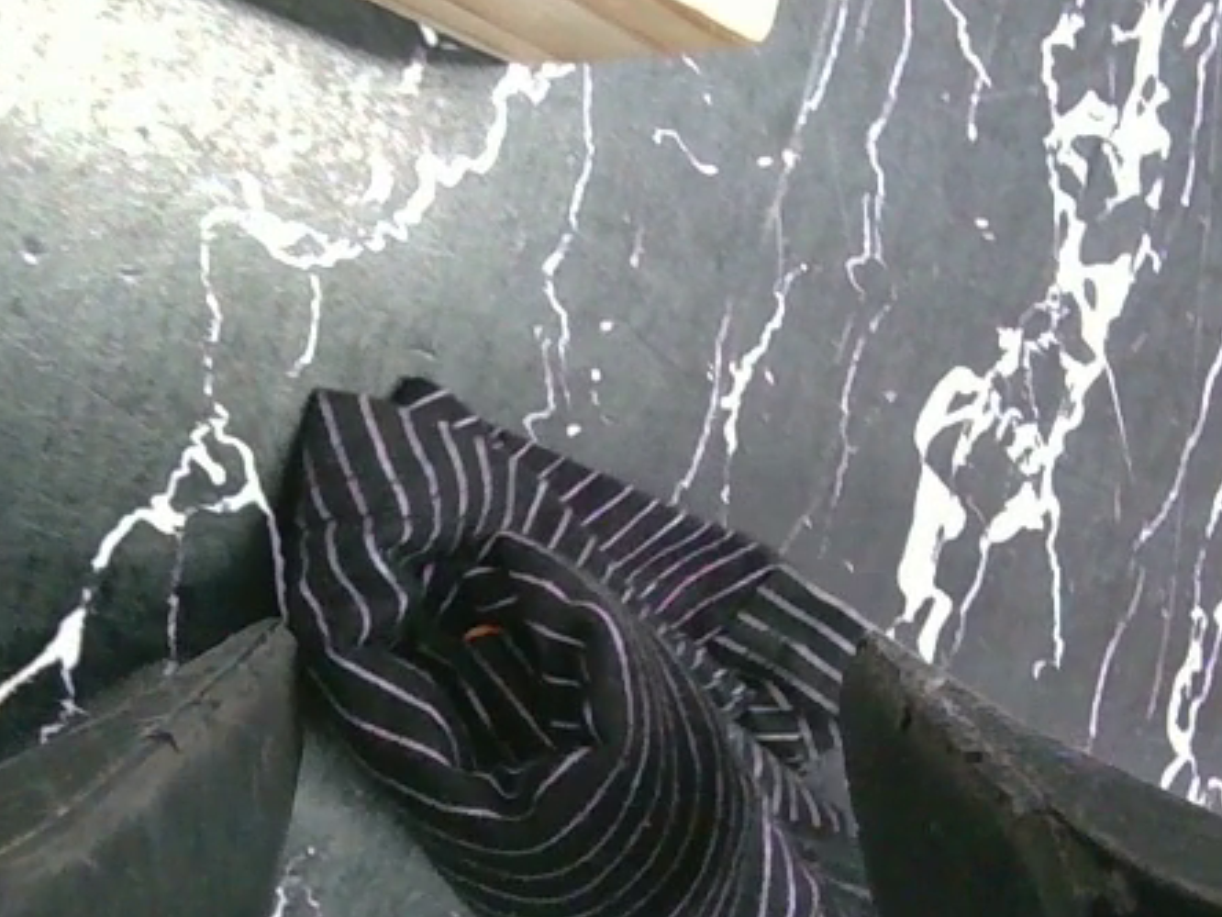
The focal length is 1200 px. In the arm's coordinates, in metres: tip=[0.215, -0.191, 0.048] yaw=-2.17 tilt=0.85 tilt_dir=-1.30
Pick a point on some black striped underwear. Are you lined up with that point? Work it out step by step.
Black striped underwear: at (571, 656)
Spot straight below the gripper: (567, 656)
Offset right in the picture: about -0.002 m
Offset up in the picture: about 0.001 m
Picture right, in the arm's axes = (cos(yaw), sin(yaw)) = (cos(-2.17), sin(-2.17)) = (-0.564, -0.826)
Picture up, in the arm's axes = (-sin(yaw), cos(yaw)) = (0.826, -0.564)
Move = offset right * picture right + offset up * picture up = -0.002 * (-0.564, -0.826) + 0.001 * (0.826, -0.564) = (0.002, 0.001) m
Target = tip + move = (0.215, -0.191) + (0.002, 0.001) = (0.217, -0.190) m
Length of the move = sqrt(0.002^2 + 0.001^2) = 0.002 m
Lined up (within 0.02 m)? 0.002 < 0.02, so yes
